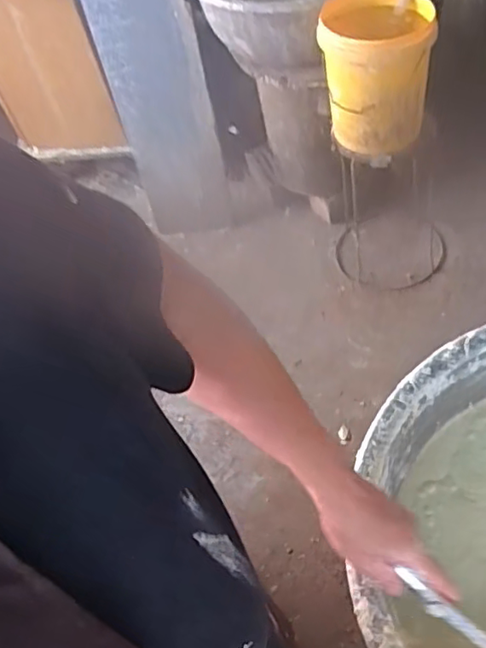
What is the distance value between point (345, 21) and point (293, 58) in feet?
0.605

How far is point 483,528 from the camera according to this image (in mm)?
613

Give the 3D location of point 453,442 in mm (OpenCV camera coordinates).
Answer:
(282, 162, 702)

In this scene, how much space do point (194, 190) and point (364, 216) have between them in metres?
0.603

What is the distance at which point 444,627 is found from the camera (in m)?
0.543

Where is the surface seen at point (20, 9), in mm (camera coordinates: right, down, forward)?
(-579, -828, 2011)

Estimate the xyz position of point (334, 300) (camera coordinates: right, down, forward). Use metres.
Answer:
(0.301, -0.045, 1.782)

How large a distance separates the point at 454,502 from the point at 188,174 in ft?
5.478

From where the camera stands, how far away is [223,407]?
0.423 m

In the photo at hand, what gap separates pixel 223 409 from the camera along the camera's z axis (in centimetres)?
42.4

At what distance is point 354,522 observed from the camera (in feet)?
1.316

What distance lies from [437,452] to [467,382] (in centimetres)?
9.9

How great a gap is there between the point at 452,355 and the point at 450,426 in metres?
0.115

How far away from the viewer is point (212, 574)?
0.784ft

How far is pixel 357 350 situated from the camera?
5.459ft

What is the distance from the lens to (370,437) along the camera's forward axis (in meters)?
0.607

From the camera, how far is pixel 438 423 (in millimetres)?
707
